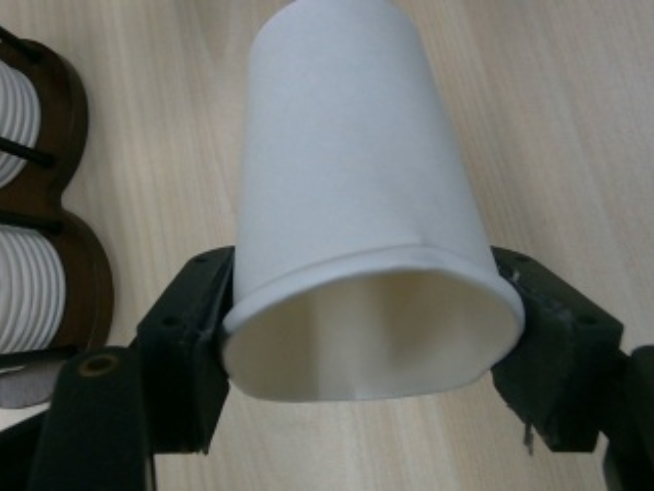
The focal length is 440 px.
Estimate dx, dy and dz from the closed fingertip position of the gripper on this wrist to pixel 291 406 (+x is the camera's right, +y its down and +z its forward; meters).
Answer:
(-0.024, 0.063, 0.080)

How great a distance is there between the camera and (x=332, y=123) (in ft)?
0.243

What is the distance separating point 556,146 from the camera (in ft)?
0.585

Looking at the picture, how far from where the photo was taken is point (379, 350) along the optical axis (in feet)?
0.317

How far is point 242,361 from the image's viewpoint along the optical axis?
0.078 m

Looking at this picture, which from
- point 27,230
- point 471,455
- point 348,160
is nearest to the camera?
point 348,160

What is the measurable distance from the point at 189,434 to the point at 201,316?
1.9 cm

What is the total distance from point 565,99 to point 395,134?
0.468ft

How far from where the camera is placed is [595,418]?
2.75 inches

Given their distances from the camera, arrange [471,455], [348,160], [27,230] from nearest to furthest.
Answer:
[348,160] → [471,455] → [27,230]

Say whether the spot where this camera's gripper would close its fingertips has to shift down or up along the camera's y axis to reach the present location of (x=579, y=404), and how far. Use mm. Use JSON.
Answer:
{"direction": "down", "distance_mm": 18}

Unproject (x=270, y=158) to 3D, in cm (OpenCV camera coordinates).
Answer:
(-1.0, -1.5, 7.7)

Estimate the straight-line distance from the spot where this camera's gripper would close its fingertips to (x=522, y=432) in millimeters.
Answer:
106

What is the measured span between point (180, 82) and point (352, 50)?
176 millimetres

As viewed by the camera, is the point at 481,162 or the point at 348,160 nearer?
the point at 348,160

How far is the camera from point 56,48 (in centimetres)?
25.8

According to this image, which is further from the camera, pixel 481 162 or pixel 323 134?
pixel 481 162

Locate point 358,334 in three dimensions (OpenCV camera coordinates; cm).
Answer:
(0.7, 1.9, 9.7)

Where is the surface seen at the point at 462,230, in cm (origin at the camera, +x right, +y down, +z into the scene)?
(2.1, -0.2, 6.8)

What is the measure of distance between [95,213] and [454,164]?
215 mm

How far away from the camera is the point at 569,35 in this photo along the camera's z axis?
183mm

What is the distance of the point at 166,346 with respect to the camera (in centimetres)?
6.5

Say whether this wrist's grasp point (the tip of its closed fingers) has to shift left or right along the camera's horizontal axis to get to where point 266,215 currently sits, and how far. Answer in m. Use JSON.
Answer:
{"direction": "left", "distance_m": 0.018}

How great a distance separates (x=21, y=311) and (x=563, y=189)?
0.238 meters

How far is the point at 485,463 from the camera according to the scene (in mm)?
169

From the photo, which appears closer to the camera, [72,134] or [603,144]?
[603,144]

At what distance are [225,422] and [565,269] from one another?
15.7 centimetres
